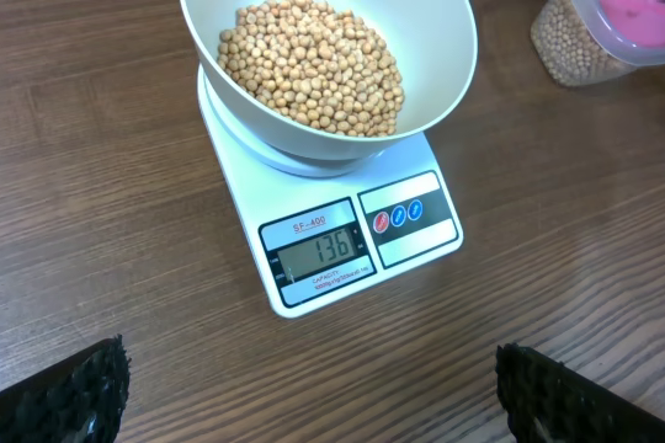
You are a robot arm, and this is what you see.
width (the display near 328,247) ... 2.0 centimeters
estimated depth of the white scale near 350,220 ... 27.1 centimeters
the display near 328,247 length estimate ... 4.9 centimeters
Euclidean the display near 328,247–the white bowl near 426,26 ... 16.0 centimeters
